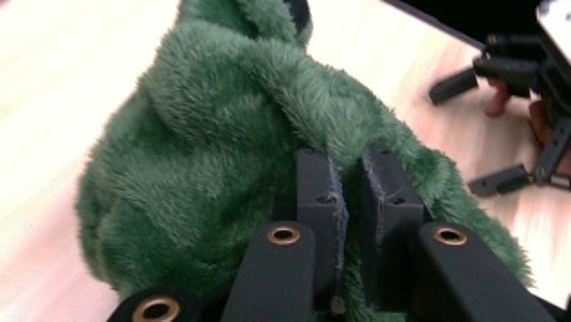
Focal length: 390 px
The nearer to the camera, of the point at (400, 177) and the point at (503, 186), is the point at (400, 177).
Measured from the camera, the closer of the point at (15, 315) and the point at (145, 299) is the point at (145, 299).
Measured in 3D, the distance from the point at (393, 241) to the point at (281, 184) is 1.4 in.
The distance between the camera and the point at (388, 161) comes out to 3.5 in.
